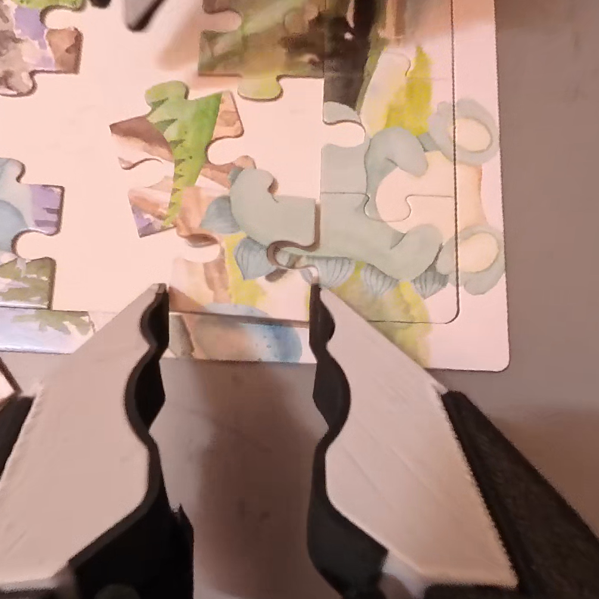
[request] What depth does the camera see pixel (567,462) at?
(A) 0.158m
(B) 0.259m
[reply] A
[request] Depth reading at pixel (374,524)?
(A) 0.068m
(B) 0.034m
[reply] A
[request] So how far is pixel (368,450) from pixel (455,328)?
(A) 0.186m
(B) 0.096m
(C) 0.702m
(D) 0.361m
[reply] B
